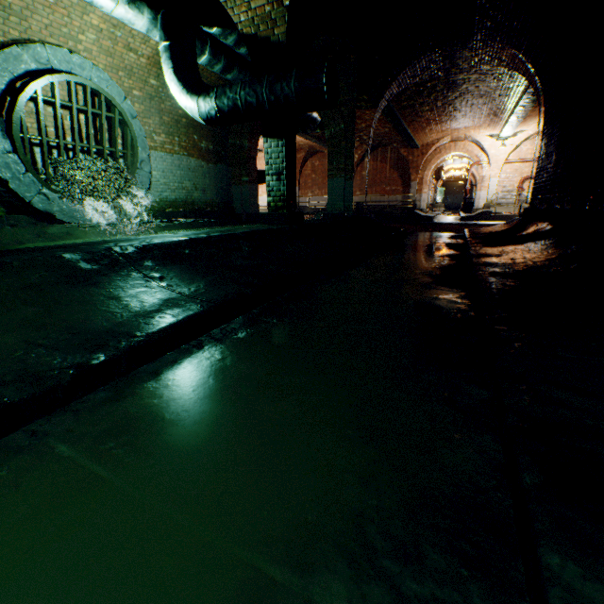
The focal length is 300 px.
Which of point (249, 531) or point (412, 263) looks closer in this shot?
point (249, 531)

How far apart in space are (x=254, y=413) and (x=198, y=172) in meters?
10.5

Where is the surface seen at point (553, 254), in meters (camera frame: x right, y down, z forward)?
(2.91, -0.55, 3.50)

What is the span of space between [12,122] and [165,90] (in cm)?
399

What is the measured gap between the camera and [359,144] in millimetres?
21062

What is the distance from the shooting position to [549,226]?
5.15 meters

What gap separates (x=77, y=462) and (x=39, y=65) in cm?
807

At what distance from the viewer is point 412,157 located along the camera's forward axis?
2122cm

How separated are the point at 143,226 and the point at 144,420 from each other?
8125 millimetres

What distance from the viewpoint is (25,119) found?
18.4ft

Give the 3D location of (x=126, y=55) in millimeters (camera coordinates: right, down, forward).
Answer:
(-4019, -5666, 6934)

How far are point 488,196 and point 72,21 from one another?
22.4 m

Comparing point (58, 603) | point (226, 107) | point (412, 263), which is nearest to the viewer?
point (58, 603)

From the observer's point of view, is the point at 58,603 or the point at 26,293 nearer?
the point at 58,603

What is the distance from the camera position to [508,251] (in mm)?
4316

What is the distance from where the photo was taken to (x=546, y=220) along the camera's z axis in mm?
5918

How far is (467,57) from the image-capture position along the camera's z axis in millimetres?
8922

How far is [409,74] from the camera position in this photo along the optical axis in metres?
9.18

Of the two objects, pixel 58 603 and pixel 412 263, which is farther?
pixel 412 263

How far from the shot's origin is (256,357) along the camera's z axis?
67.2 inches

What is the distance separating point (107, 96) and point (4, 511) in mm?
8383

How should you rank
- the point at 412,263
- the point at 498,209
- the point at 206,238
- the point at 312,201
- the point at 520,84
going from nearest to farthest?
1. the point at 206,238
2. the point at 412,263
3. the point at 520,84
4. the point at 498,209
5. the point at 312,201

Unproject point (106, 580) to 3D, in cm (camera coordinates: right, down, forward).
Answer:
(-45, 64, 69)
